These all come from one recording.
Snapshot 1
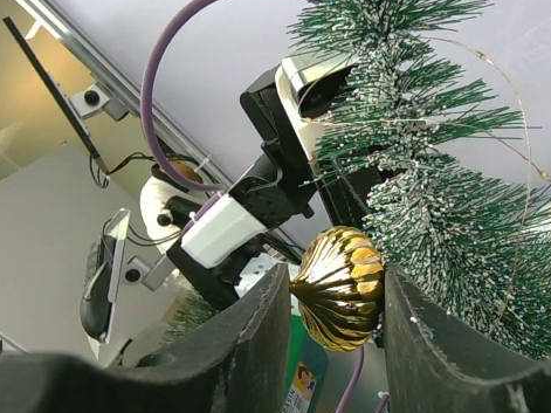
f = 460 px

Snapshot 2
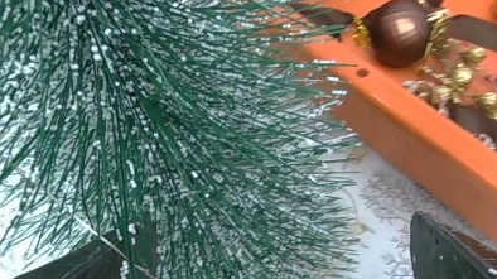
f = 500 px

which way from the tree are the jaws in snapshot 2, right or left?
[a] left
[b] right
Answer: b
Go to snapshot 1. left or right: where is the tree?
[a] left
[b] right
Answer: b
